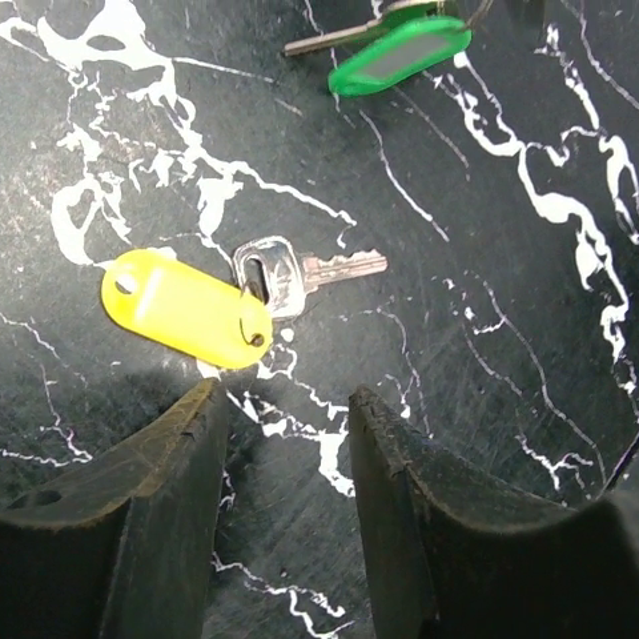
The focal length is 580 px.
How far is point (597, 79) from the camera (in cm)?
24.4
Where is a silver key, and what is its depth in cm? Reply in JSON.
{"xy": [290, 273], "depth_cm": 17.6}
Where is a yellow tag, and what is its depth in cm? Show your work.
Position in the image: (165, 300)
Edge pixels: (105, 275), (269, 344)
Span in pixels = √((269 - 105)² + (344 - 275)²) = 178 px
Real span ≈ 4.9 cm
Distance = focal length × real span / span in pixels = 580 × 4.9 / 178 = 16.0 cm
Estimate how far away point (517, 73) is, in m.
0.22
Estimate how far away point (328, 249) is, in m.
0.18
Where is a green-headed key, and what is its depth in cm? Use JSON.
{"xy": [381, 25], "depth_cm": 16.6}
